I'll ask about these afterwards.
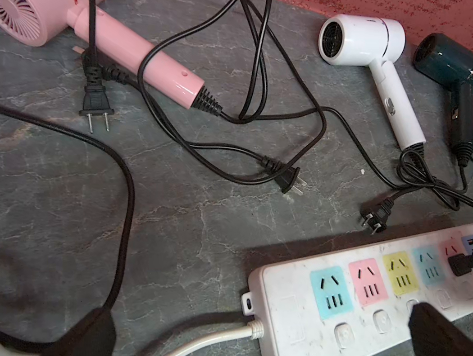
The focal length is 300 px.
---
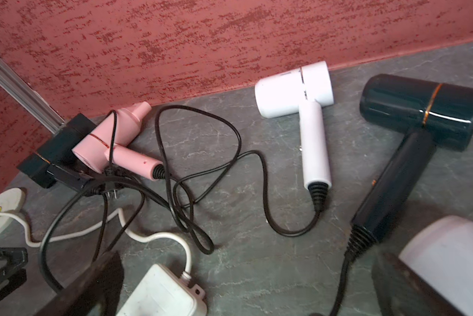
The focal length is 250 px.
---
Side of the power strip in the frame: left.
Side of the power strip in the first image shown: right.
